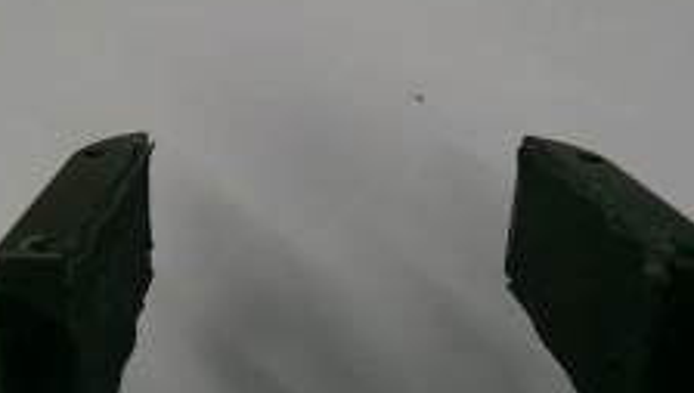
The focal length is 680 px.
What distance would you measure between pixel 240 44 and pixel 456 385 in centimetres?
8.7

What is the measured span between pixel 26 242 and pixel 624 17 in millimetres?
145

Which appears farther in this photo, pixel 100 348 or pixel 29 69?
pixel 29 69

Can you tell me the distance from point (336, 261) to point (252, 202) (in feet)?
0.07

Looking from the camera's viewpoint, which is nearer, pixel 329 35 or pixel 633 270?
pixel 633 270

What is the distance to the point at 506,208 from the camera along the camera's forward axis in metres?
0.13

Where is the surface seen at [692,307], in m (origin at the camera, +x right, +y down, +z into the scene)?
(0.032, 0.010, 0.069)

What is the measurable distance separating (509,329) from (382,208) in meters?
0.03

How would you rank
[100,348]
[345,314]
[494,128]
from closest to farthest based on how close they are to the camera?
[100,348], [345,314], [494,128]

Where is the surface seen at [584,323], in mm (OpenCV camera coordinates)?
(26, 14, 81)

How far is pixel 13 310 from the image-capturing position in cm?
6.2

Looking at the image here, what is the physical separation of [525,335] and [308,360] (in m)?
0.04

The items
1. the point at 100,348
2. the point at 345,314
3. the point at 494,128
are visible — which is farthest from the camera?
the point at 494,128

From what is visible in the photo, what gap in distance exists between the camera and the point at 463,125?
0.471 feet

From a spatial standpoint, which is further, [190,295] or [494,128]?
[494,128]

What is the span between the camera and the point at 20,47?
0.15m

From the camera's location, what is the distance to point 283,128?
14.2 cm

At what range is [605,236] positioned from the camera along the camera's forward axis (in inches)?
3.01

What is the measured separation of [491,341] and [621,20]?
0.282 feet

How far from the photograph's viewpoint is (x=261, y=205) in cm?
13.2

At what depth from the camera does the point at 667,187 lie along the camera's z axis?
0.14 meters

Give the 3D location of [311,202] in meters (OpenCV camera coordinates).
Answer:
(-0.007, 0.001, 0.133)

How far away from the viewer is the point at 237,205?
0.13 metres
